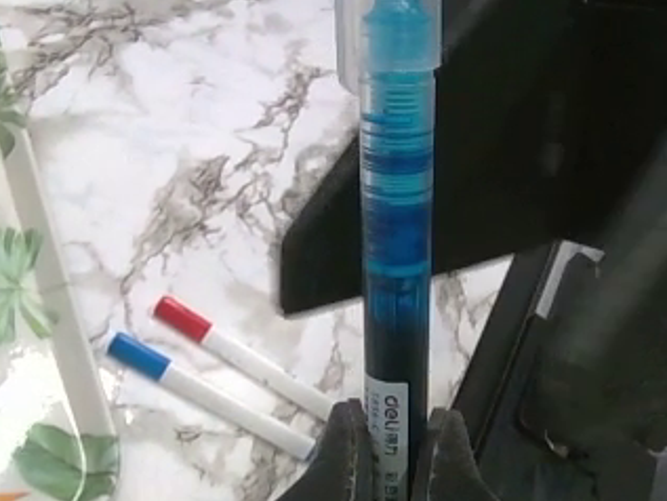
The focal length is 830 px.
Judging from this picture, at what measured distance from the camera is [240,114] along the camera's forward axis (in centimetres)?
58.8

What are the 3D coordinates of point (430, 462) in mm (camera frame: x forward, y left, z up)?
(109, -13, -29)

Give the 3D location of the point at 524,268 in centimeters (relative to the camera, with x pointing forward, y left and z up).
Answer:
(62.7, -14.8, -1.4)

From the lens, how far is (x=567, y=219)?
0.176 meters

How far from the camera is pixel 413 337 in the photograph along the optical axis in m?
0.114

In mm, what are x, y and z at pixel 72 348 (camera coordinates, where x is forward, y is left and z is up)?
(414, 125, -48)

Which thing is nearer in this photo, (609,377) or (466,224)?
(609,377)

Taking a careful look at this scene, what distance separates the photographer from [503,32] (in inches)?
5.93

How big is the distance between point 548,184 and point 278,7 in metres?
0.549

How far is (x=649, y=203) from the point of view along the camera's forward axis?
0.307 ft

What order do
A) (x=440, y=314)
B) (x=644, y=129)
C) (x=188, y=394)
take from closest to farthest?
(x=644, y=129), (x=188, y=394), (x=440, y=314)

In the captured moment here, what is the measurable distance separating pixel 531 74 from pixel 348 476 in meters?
0.092

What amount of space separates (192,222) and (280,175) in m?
0.083

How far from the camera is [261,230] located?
20.87 inches

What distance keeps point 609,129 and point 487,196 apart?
0.030 meters

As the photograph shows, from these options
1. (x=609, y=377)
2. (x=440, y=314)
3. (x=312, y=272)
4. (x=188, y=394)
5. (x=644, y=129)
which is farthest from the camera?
(x=440, y=314)

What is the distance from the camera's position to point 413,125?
103mm

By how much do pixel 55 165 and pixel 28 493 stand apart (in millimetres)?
198

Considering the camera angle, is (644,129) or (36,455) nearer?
(644,129)

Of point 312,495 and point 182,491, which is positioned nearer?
point 312,495

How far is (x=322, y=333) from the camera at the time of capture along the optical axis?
501mm

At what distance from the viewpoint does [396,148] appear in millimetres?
104
